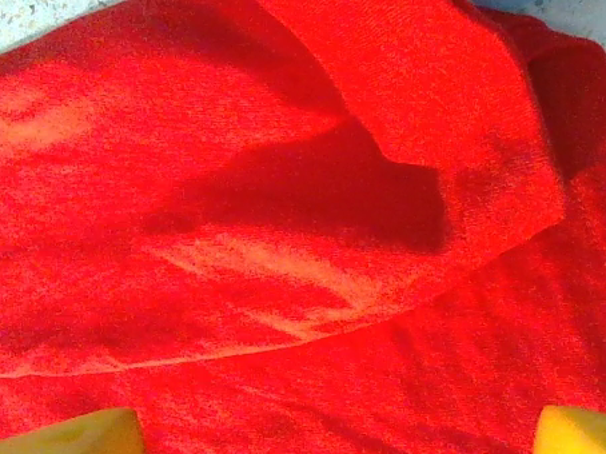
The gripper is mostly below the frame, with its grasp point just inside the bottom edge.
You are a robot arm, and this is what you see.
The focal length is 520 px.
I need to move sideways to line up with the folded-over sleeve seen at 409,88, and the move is 0.6 inches right.
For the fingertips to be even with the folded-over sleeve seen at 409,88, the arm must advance 2.0 inches.
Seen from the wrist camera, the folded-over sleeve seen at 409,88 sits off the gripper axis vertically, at 2.0 inches up.
